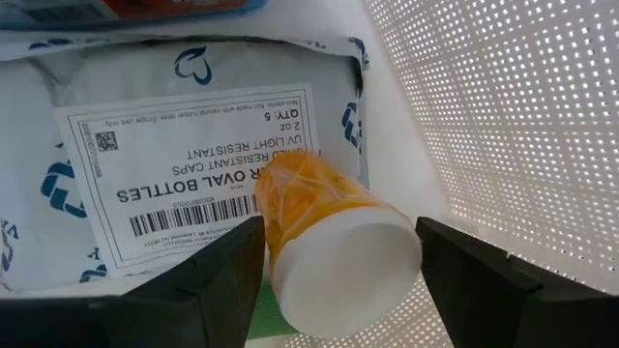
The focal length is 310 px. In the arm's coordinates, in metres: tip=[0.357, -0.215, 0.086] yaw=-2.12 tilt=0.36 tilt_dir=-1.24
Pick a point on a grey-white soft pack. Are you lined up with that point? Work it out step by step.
Grey-white soft pack: at (165, 154)
Spot straight below the gripper: (345, 227)
Error right in the image ≈ -0.065 m
Error up in the image ≈ 0.026 m
Image right, in the arm's axes = (cos(yaw), sin(yaw)) = (cos(-2.12), sin(-2.12)) = (-0.522, -0.853)
Image up, in the arm's axes = (-sin(yaw), cos(yaw)) = (0.853, -0.522)
Move = error right · image right + error up · image up = -0.065 · (-0.522, -0.853) + 0.026 · (0.853, -0.522) = (0.056, 0.042) m
Target = tip + move = (0.357, -0.215) + (0.056, 0.042) = (0.413, -0.173) m
Length of the move = √(0.056² + 0.042²) = 0.070 m
Lined up (within 0.02 m)? 0.070 ≥ 0.02, so no
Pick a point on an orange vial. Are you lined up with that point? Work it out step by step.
Orange vial: at (324, 227)
Spot straight below the gripper: (345, 227)
Error right in the image ≈ -0.014 m
Error up in the image ≈ 0.007 m
Image right, in the arm's axes = (cos(yaw), sin(yaw)) = (cos(-2.12), sin(-2.12)) = (-0.522, -0.853)
Image up, in the arm's axes = (-sin(yaw), cos(yaw)) = (0.853, -0.522)
Move = error right · image right + error up · image up = -0.014 · (-0.522, -0.853) + 0.007 · (0.853, -0.522) = (0.013, 0.008) m
Target = tip + move = (0.357, -0.215) + (0.013, 0.008) = (0.370, -0.207) m
Length of the move = √(0.013² + 0.008²) = 0.015 m
Lined up (within 0.02 m)? 0.015 < 0.02, so yes
